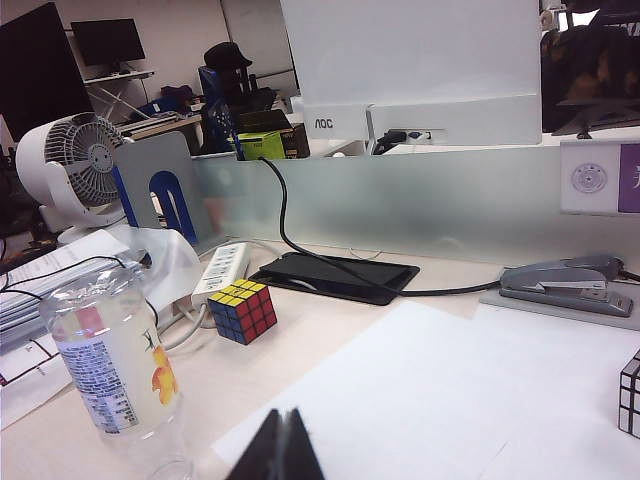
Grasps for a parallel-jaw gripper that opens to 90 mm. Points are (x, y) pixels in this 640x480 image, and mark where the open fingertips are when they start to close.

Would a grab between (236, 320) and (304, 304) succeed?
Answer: No

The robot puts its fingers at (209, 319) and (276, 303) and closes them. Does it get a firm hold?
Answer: Yes

